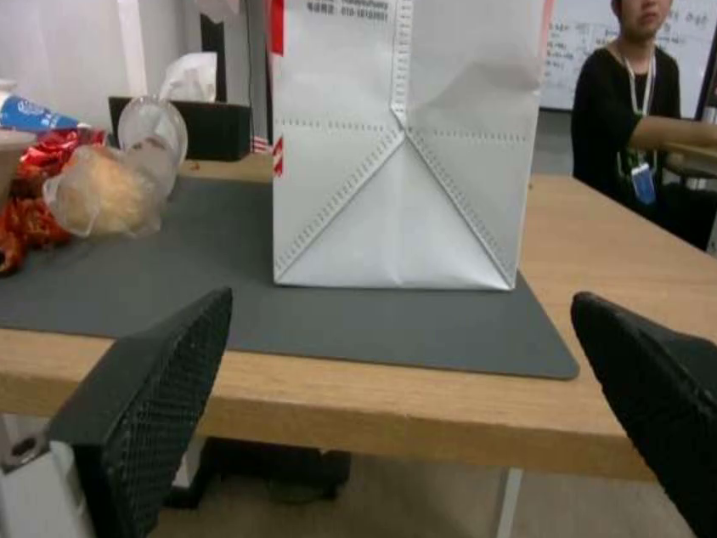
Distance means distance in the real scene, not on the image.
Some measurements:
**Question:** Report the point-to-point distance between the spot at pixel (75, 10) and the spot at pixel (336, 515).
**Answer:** 1023 mm

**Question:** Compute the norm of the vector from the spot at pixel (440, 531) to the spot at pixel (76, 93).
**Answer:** 1116 mm

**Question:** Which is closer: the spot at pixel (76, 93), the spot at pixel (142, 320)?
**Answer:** the spot at pixel (142, 320)

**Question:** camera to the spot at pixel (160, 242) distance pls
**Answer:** 376 mm

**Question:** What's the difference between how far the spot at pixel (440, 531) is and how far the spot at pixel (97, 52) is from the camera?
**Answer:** 287 mm

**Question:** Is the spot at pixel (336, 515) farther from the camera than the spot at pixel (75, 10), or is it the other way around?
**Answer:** the spot at pixel (336, 515)

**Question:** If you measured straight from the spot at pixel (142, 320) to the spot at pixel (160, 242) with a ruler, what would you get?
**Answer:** 129 mm

